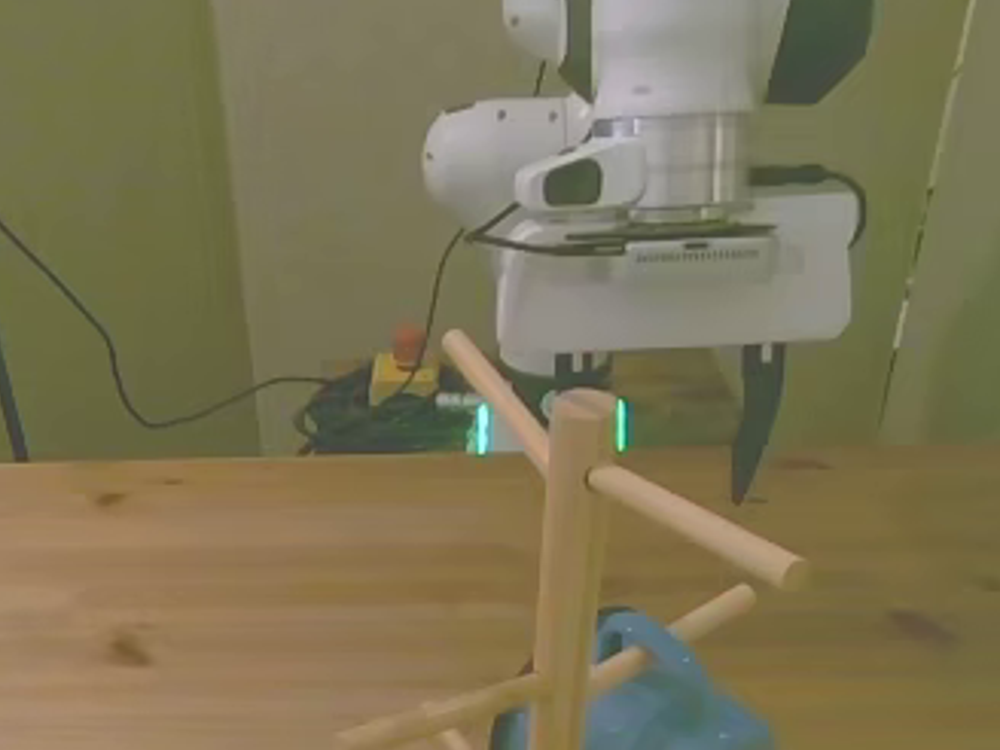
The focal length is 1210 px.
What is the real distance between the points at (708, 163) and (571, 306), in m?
0.10
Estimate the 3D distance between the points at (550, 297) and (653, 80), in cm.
12.3
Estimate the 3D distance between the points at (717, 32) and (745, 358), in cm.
17.6
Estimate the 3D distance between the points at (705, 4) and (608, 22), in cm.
4.9
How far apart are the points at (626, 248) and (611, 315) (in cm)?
3.7
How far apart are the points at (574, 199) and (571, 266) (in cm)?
4.1
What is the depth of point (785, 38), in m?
0.68
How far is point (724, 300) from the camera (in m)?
0.67
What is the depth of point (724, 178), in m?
0.63
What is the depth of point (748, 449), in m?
0.70
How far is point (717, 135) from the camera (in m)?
0.62
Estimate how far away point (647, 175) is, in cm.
62.8
